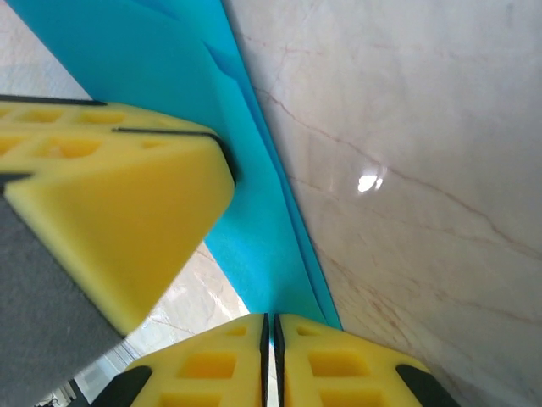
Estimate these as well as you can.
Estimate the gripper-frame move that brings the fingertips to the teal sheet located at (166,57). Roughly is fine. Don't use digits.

left by two centimetres, up by seven centimetres, forward by one centimetre

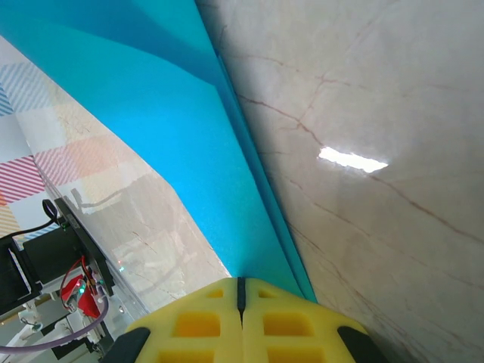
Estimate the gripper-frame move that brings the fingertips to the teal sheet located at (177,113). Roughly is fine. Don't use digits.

left by two centimetres, up by six centimetres, forward by one centimetre

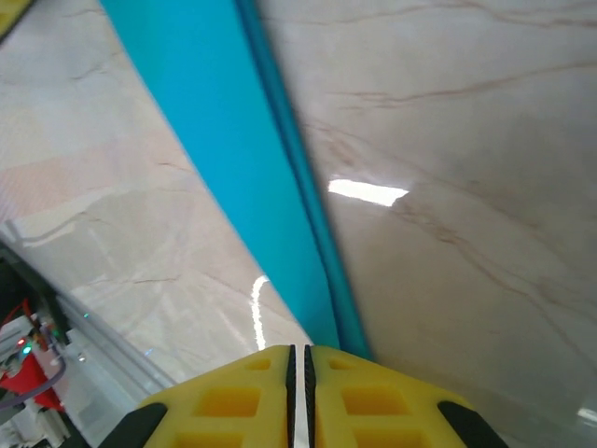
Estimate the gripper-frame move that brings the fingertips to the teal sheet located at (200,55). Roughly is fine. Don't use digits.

left by two centimetres, up by seven centimetres, forward by two centimetres

